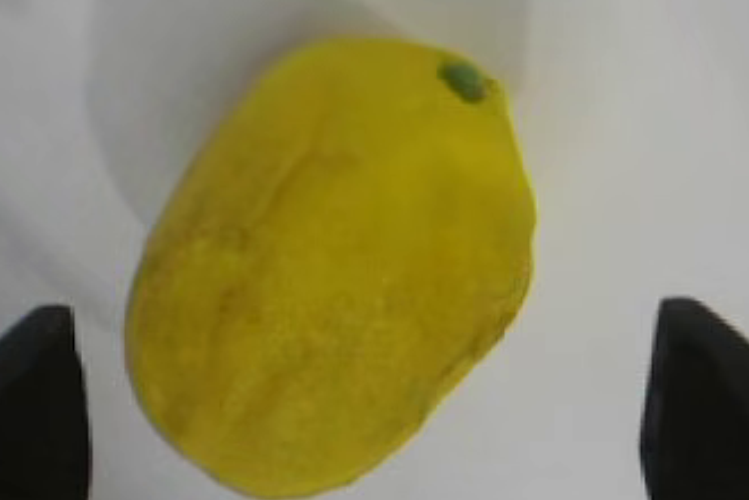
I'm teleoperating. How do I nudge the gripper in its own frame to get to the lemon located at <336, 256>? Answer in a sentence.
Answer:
I can touch the lemon located at <336, 256> with my fingertips by moving 0.2 centimeters to the left, 1.0 centimeters up and 1.0 centimeters forward.
